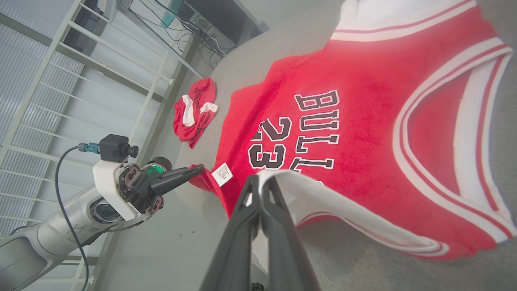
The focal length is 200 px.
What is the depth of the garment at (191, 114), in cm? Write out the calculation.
True span ≈ 17.9 cm
Endpoints: (177, 135), (213, 82)
Span in the image = sqrt((213 - 177)^2 + (135 - 82)^2) = 64 px
Depth = focal length * true span / span in the image = 200 * 17.9 / 64 = 55.9 cm
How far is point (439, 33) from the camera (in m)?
0.20
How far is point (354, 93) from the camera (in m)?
0.24
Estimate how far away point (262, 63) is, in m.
0.43
